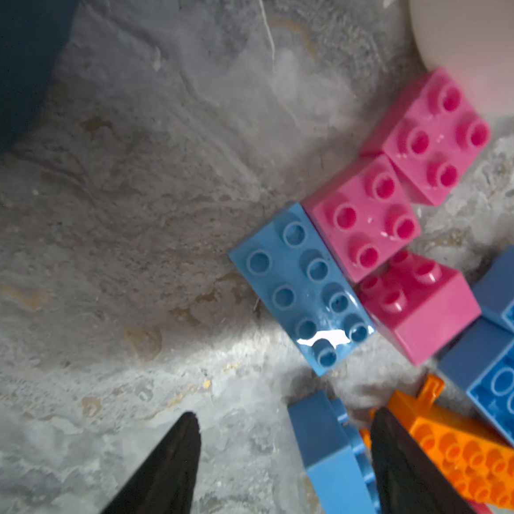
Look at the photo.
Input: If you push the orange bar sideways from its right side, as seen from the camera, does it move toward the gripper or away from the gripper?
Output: toward the gripper
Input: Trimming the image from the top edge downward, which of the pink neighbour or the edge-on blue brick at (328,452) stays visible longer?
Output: the edge-on blue brick
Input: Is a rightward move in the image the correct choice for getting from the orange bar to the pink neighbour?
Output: no
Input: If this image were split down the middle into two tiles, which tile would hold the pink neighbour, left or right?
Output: right
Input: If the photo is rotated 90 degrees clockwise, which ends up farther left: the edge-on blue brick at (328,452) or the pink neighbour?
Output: the edge-on blue brick
